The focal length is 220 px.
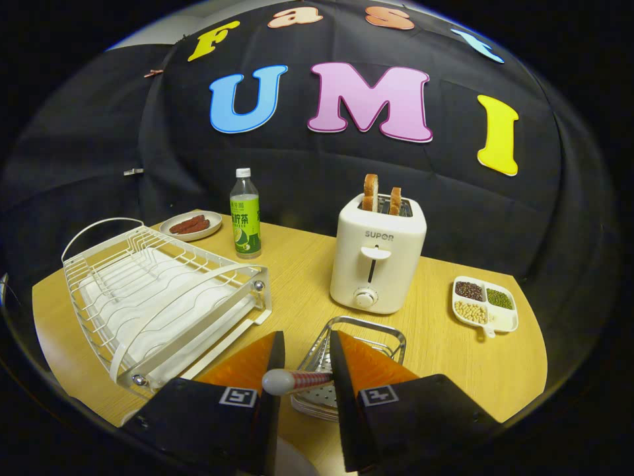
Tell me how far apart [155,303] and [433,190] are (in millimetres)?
696

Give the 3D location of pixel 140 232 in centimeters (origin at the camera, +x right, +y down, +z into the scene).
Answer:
(-40.9, -2.1, 38.2)

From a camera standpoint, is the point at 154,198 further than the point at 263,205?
Yes

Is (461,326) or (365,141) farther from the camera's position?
(365,141)

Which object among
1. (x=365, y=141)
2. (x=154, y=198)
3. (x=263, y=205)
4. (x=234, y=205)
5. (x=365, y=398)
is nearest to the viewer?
(x=365, y=398)

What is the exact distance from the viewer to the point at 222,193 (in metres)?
0.713

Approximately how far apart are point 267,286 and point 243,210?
0.626 ft

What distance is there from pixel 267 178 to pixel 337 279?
471 mm

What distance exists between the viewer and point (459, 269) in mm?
440

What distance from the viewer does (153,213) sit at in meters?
0.789

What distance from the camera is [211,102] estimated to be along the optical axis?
0.570 m

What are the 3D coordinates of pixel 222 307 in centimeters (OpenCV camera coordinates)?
(-10.5, 8.8, 21.3)

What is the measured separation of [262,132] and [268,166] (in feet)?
0.423

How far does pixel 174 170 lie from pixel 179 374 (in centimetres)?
88.5

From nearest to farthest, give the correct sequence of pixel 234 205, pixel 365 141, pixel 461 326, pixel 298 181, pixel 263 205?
pixel 461 326, pixel 234 205, pixel 365 141, pixel 298 181, pixel 263 205

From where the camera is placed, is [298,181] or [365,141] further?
[298,181]

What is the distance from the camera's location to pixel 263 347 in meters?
0.112

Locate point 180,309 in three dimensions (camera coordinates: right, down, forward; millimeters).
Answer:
(-207, 122, 265)

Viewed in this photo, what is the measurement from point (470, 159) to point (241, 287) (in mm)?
649

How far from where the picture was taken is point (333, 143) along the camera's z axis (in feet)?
1.783

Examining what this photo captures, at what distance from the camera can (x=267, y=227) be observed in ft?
2.094

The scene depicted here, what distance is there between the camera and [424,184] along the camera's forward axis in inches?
20.61

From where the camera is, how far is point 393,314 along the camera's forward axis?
30.4 cm
